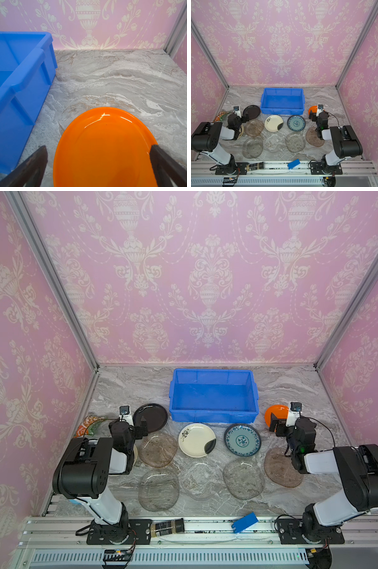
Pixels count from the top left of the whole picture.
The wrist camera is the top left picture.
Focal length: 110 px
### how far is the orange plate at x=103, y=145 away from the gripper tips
~8.3 centimetres

